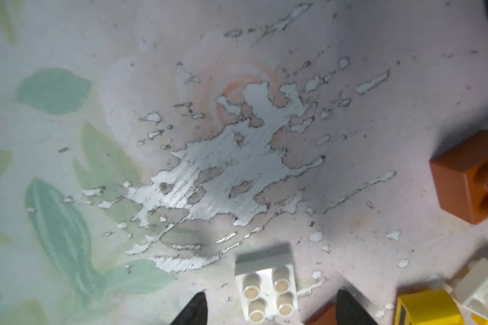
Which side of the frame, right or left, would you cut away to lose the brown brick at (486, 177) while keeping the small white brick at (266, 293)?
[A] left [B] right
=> B
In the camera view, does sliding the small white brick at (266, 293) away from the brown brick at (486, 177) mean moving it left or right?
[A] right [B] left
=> B
